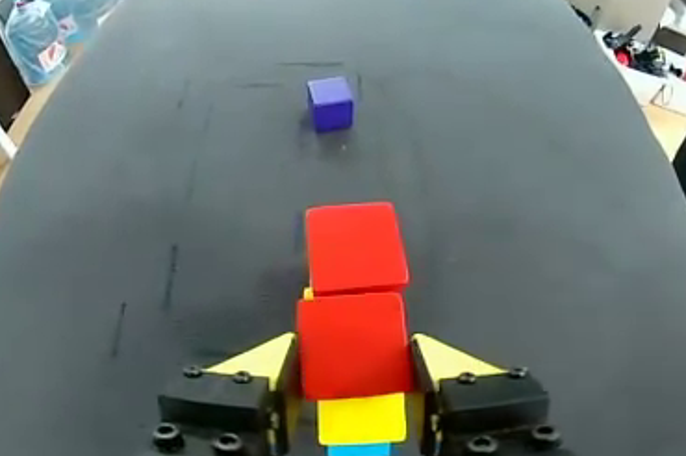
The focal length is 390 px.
(1) distance from camera to the purple cube at pixel (330, 102)?
Solution: 29.0 cm
(2) To grasp the purple cube at pixel (330, 102), what opening width is needed?
Solution: 3.4 cm
(3) When you look at this picture and think about how far things are from the camera, which would you say is nearer, the bench at pixel (115, 221) or the yellow cube at pixel (358, 419)?
Solution: the yellow cube
